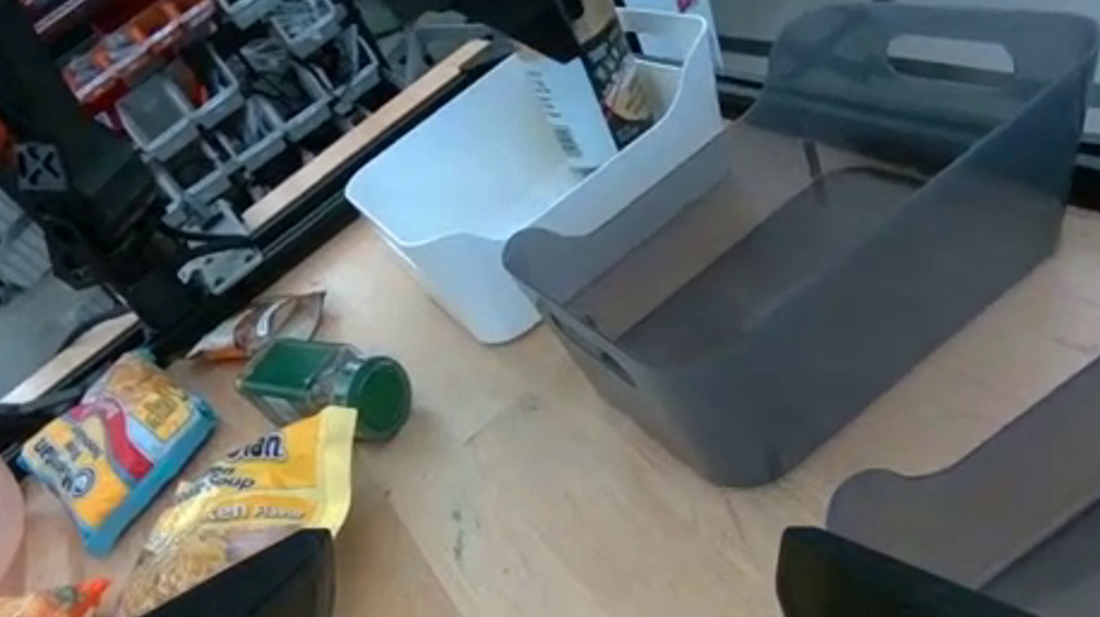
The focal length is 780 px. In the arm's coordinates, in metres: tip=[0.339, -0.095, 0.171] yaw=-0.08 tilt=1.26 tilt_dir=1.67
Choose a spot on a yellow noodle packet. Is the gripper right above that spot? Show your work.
Yellow noodle packet: pixel (275, 490)
Where the gripper would land: below the picture
Offset right in the picture ≈ -0.186 m
Offset up in the picture ≈ 0.193 m
Picture right, in the arm's axes = (cos(yaw), sin(yaw)) = (cos(-0.08), sin(-0.08)) = (0.997, -0.080)
Picture up, in the arm's axes = (-sin(yaw), cos(yaw)) = (0.080, 0.997)
Move = offset right × picture right + offset up × picture up = -0.186 × (0.997, -0.080) + 0.193 × (0.080, 0.997) = (-0.170, 0.207) m
Target = tip + move = (0.339, -0.095) + (-0.170, 0.207) = (0.169, 0.112) m
Distance to move = √((-0.170)² + 0.207²) = 0.268 m
Lined up (within 0.02 m)? 0.268 ≥ 0.02, so no
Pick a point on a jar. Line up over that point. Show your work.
Jar: pixel (308, 375)
Where the gripper would land: below the picture
Offset right in the picture ≈ -0.175 m
Offset up in the picture ≈ 0.269 m
Picture right, in the arm's axes = (cos(yaw), sin(yaw)) = (cos(-0.08), sin(-0.08)) = (0.997, -0.080)
Picture up, in the arm's axes = (-sin(yaw), cos(yaw)) = (0.080, 0.997)
Move = offset right × picture right + offset up × picture up = -0.175 × (0.997, -0.080) + 0.269 × (0.080, 0.997) = (-0.153, 0.282) m
Target = tip + move = (0.339, -0.095) + (-0.153, 0.282) = (0.186, 0.187) m
Distance to move = √((-0.153)² + 0.282²) = 0.321 m
Lined up to begin with (within 0.02 m)? 0.321 ≥ 0.02, so no
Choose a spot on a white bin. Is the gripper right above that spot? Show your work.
White bin: pixel (471, 181)
Where the gripper would land: below the picture
Offset right in the picture ≈ -0.074 m
Offset up in the picture ≈ 0.414 m
Picture right, in the arm's axes = (cos(yaw), sin(yaw)) = (cos(-0.08), sin(-0.08)) = (0.997, -0.080)
Picture up, in the arm's axes = (-sin(yaw), cos(yaw)) = (0.080, 0.997)
Move = offset right × picture right + offset up × picture up = -0.074 × (0.997, -0.080) + 0.414 × (0.080, 0.997) = (-0.041, 0.419) m
Target = tip + move = (0.339, -0.095) + (-0.041, 0.419) = (0.298, 0.324) m
Distance to move = √((-0.041)² + 0.419²) = 0.421 m
Lined up (within 0.02 m)? 0.421 ≥ 0.02, so no
